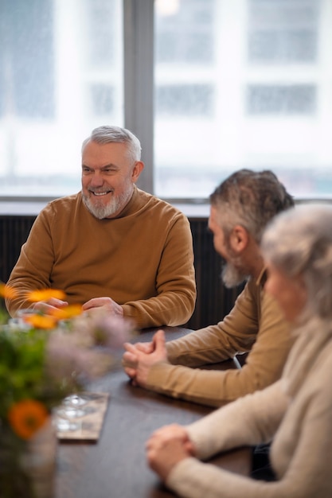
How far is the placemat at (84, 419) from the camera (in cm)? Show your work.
Opposite edges: (53, 413), (105, 412)
Real span: about 11.7 cm
Span in the image = sqrt((105 - 53)^2 + (413 - 412)^2) = 52 px
Focal length: about 700 px
Distance = focal length * real span / span in the image = 700 * 11.7 / 52 = 157.5 cm
